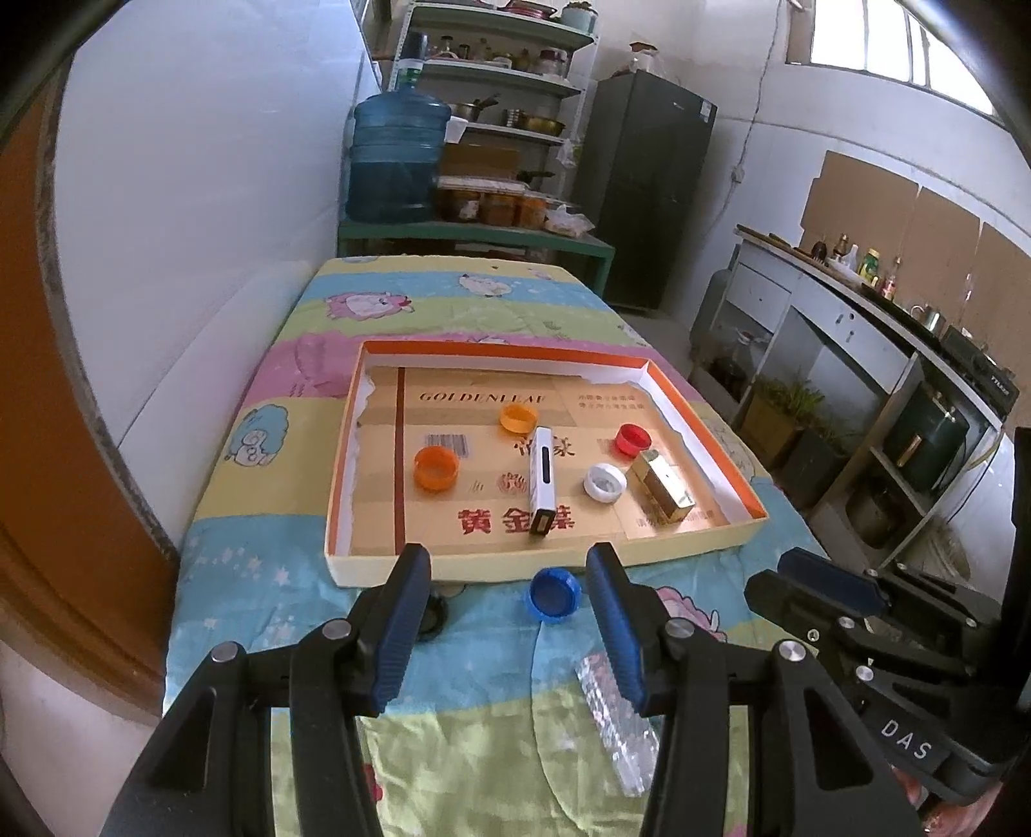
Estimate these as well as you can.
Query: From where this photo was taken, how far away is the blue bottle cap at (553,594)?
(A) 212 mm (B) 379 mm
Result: A
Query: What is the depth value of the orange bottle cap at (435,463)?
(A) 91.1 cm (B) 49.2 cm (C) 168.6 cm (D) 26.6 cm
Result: D
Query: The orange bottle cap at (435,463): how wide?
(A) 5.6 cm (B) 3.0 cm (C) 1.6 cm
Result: B
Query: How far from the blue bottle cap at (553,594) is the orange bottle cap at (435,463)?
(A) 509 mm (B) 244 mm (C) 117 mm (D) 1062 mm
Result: C
